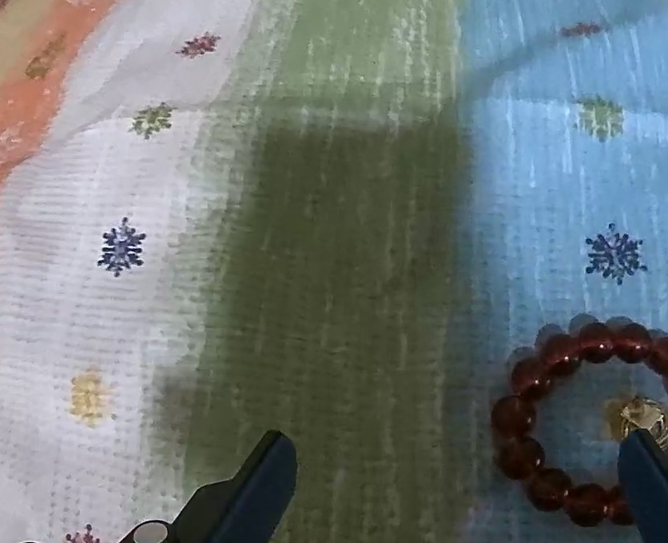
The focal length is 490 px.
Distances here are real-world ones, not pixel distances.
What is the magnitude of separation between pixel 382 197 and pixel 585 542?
13.4cm

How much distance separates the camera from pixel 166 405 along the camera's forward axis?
15.5 cm

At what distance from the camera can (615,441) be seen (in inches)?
4.97

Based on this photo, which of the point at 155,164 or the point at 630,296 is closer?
the point at 630,296

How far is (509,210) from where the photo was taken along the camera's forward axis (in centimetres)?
16.2

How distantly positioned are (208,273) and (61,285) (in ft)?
0.235

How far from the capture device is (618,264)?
14.7cm

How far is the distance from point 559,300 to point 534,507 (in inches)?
2.65

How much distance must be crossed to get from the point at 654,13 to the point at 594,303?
0.170 meters

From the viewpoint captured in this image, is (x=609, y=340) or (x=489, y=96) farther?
(x=489, y=96)

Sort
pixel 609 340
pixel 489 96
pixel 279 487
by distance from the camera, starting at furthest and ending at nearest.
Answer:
pixel 489 96 > pixel 609 340 > pixel 279 487

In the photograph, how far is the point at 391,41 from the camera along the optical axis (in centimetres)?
20.4

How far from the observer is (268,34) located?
0.220m

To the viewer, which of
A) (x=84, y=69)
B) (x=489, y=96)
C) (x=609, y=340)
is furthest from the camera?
(x=84, y=69)

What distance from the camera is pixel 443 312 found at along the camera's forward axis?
0.153 meters

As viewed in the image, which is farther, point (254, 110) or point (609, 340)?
point (254, 110)

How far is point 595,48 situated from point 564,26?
0.070ft

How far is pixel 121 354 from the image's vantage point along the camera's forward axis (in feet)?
0.543

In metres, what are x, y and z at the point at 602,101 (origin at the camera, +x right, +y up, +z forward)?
(0.105, 0.073, 0.171)

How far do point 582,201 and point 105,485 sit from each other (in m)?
0.198

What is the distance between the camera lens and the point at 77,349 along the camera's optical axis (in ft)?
0.557

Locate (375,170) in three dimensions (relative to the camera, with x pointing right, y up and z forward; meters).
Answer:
(0.015, 0.037, 0.178)

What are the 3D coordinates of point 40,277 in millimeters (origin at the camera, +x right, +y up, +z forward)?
(-130, 0, 187)
